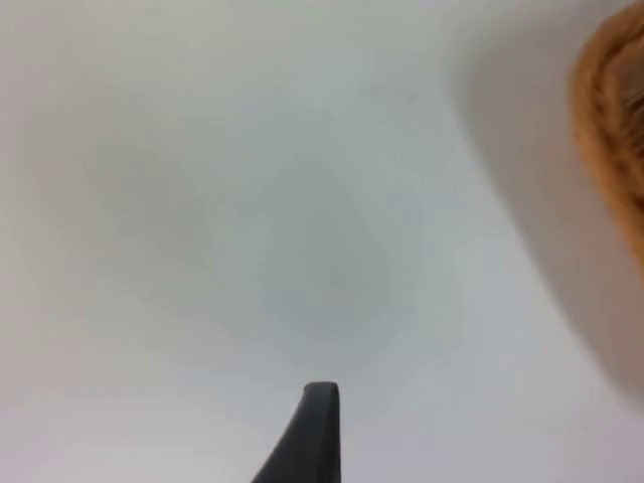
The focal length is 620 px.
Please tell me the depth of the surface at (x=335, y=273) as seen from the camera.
Its depth is about 0.277 m.

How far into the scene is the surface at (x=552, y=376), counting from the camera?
About 0.282 m.

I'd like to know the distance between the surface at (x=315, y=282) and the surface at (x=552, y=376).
I'd say 0.116 m.

